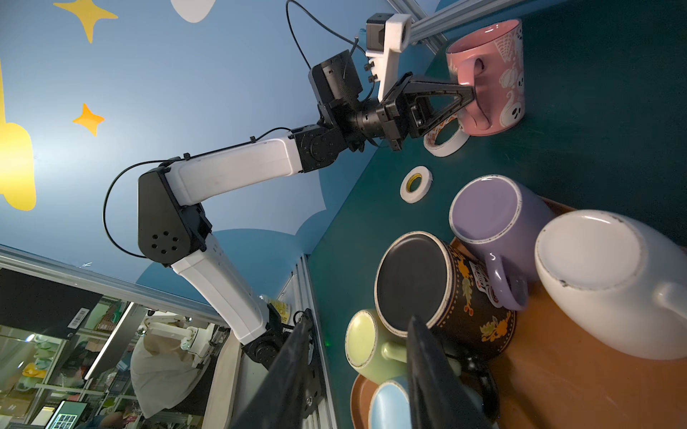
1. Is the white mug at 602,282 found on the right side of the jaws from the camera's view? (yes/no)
yes
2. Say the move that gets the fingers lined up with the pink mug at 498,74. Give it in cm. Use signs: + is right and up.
(18.6, 8.5)
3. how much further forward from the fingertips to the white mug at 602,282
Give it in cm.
4.7
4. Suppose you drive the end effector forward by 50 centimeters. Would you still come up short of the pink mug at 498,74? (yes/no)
no
